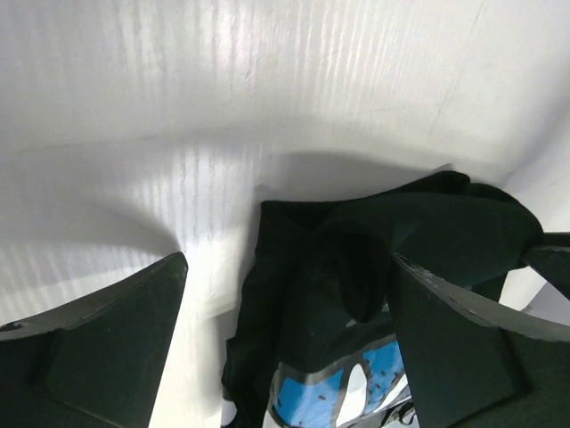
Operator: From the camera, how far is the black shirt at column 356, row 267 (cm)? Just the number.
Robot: 15.2
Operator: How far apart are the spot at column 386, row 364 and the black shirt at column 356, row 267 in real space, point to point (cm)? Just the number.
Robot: 11.0
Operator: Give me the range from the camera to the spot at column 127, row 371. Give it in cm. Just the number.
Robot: 9.7
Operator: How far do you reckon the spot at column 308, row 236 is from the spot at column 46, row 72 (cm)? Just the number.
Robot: 10.8
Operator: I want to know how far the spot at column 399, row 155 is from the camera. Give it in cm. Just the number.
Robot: 18.5
